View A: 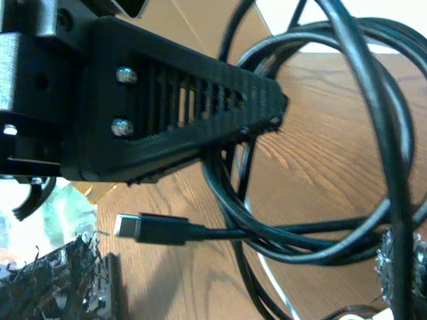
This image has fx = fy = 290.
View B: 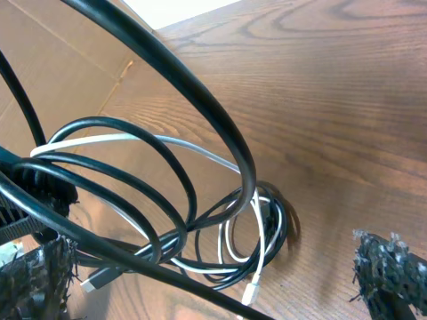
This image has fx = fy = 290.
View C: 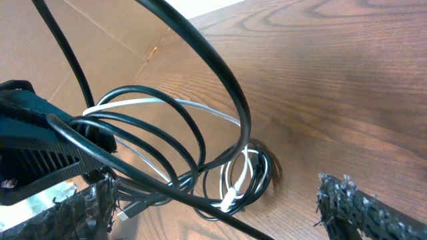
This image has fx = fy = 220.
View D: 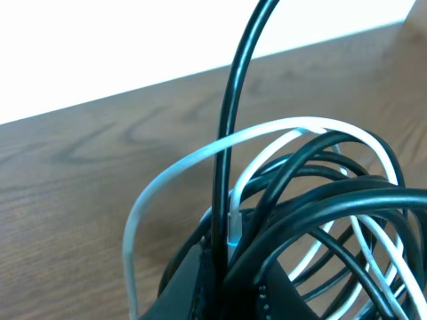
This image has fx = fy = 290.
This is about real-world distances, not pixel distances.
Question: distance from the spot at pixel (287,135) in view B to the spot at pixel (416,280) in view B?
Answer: About 30.6 cm.

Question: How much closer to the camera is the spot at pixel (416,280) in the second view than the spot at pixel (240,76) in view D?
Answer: 2.7 cm.

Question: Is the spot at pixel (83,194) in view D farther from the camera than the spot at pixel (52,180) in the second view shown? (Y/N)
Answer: Y.

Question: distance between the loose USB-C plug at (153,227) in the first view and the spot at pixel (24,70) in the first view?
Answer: About 6.8 cm.

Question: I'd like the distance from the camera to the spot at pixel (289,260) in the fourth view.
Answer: About 34.9 cm.

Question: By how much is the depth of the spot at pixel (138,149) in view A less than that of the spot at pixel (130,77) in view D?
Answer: 38.4 cm.

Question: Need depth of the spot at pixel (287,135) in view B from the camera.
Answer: About 36.7 cm.

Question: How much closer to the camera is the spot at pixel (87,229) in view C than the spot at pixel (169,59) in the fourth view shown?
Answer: 43.0 cm.

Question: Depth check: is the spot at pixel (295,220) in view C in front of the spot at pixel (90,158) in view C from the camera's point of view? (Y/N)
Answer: N.

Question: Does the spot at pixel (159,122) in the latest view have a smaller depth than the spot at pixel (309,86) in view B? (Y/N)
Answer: N.

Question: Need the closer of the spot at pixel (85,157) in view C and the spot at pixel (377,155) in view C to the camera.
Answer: The spot at pixel (85,157) in view C.

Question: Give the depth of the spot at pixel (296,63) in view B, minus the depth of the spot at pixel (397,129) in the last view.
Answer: -7.7 cm.

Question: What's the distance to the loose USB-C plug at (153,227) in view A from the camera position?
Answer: About 10.4 cm.

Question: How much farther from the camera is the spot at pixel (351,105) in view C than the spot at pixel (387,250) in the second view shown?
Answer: 19.4 cm.

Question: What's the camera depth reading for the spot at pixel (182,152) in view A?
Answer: About 11.4 cm.

